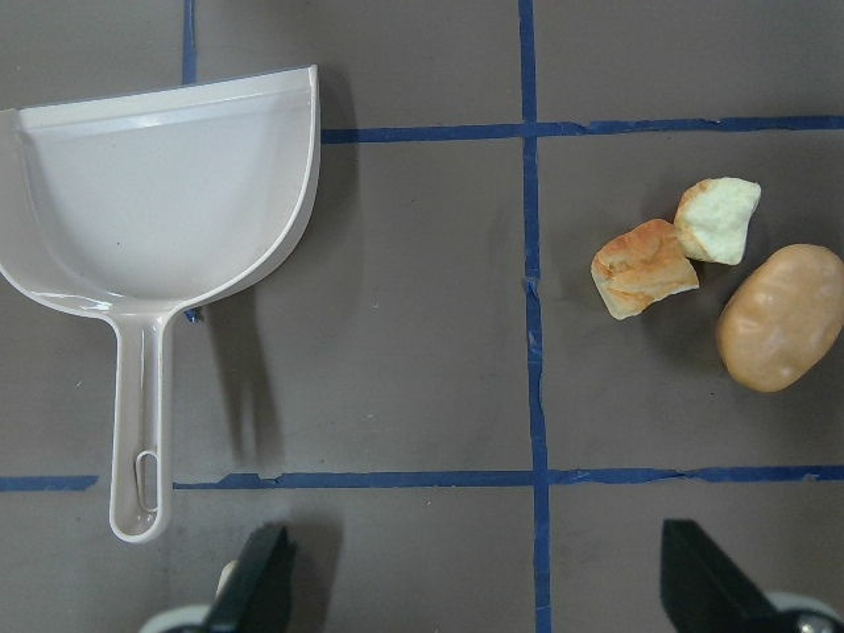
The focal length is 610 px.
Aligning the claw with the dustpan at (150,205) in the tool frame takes 8.0 inches left and 4.3 inches up.
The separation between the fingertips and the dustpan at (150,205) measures 14.2 inches.
